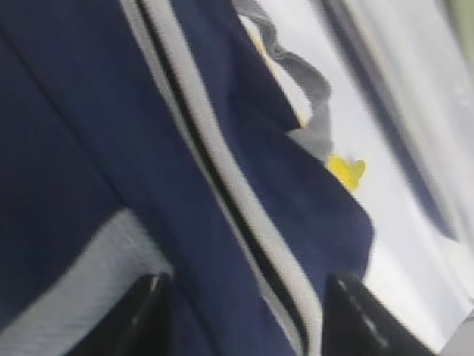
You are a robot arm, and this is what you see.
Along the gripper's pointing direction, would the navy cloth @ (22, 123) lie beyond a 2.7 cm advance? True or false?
true
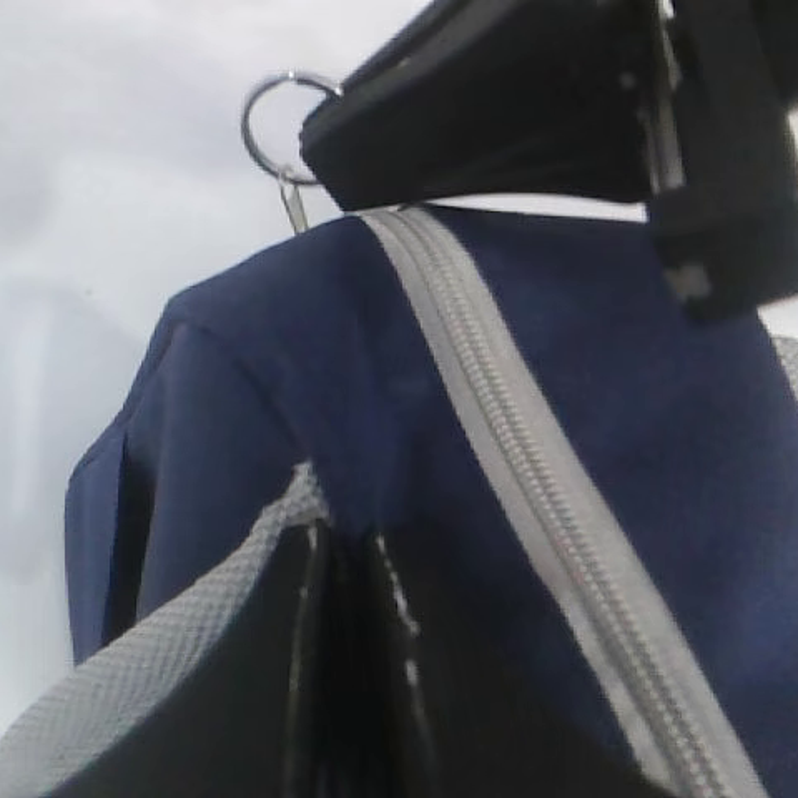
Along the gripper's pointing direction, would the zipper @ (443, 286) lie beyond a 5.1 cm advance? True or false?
false
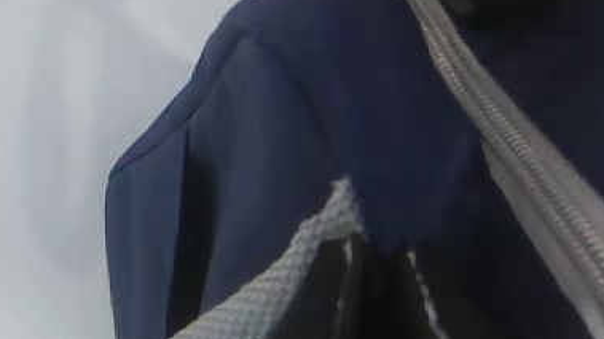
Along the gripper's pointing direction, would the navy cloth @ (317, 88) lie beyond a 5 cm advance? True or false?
false
